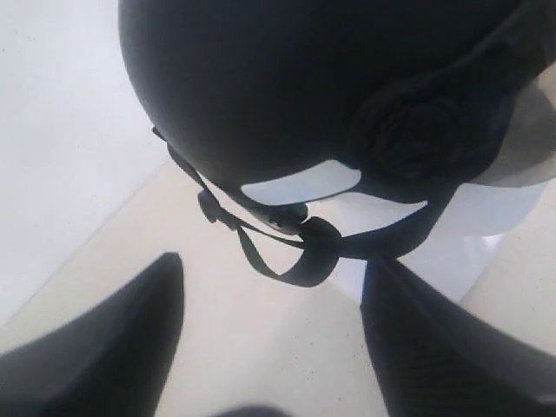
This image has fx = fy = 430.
> From the camera, how far is the spot at (184, 254)?
About 0.576 m
> From the camera, how far is the spot at (472, 252)?
About 0.395 m
> From the camera, how far is the spot at (60, 262)?
About 0.659 m
> From the camera, how far is the spot at (548, 373)?
About 0.062 m
